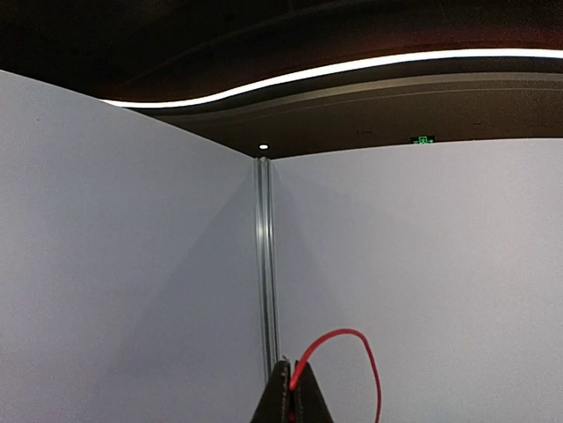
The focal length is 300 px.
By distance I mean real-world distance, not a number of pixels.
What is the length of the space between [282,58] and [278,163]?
6.065ft

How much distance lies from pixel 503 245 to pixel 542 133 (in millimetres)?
3261

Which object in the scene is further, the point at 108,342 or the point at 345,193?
the point at 345,193

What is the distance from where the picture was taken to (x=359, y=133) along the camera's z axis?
118.44 inches

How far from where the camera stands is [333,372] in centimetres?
61.3

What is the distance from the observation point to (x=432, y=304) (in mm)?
538

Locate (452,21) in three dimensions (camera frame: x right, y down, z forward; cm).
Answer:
(122.7, -149.1, 164.7)

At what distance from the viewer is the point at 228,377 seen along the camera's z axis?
1.672 feet

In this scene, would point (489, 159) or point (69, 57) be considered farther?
point (69, 57)

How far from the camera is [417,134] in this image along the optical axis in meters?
2.886

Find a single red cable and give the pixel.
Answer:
(347,331)

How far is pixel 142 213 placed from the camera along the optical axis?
1.199 feet

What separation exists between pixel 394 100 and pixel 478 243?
2297 millimetres

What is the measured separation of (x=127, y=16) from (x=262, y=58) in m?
1.127

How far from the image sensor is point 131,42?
179.9cm

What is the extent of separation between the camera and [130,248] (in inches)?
13.49

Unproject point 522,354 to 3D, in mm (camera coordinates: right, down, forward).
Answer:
(495, 284, 450)

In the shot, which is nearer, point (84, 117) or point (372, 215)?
point (84, 117)
